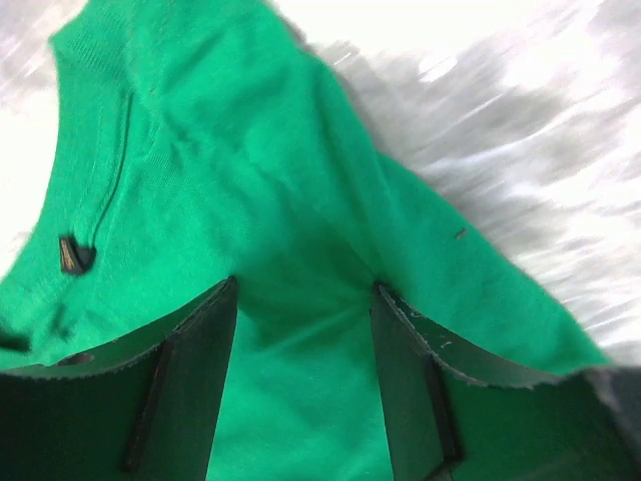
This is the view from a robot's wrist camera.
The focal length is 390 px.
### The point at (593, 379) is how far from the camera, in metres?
0.034 metres

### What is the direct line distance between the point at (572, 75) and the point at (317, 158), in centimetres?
8.0 centimetres

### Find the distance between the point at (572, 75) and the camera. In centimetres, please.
11.5 centimetres

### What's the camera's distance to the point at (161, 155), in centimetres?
13.9 centimetres

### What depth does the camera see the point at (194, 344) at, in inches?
3.9 inches

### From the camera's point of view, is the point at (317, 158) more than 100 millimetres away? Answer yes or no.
yes

